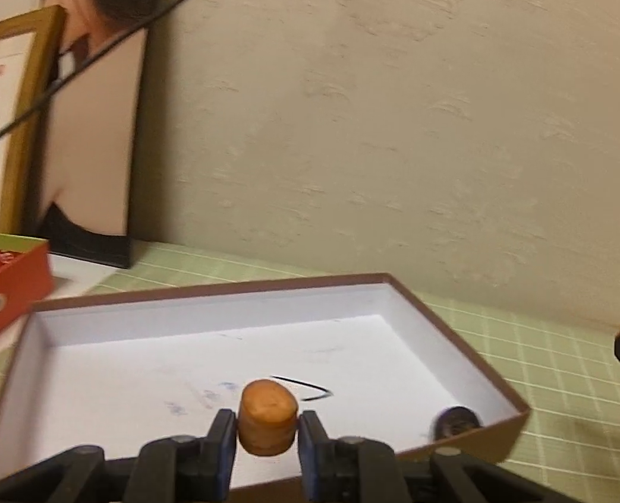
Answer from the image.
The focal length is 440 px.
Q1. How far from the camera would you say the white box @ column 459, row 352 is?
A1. 12.8 in

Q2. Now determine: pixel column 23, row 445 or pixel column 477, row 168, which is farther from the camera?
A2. Pixel column 477, row 168

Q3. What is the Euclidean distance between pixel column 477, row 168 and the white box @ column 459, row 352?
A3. 9.1 in

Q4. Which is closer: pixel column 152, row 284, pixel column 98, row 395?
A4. Pixel column 98, row 395

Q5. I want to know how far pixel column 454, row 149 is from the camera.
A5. 18.2 in

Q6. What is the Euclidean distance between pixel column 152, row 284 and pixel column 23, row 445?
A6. 10.1 in

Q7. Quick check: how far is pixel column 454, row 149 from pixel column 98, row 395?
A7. 16.6 in

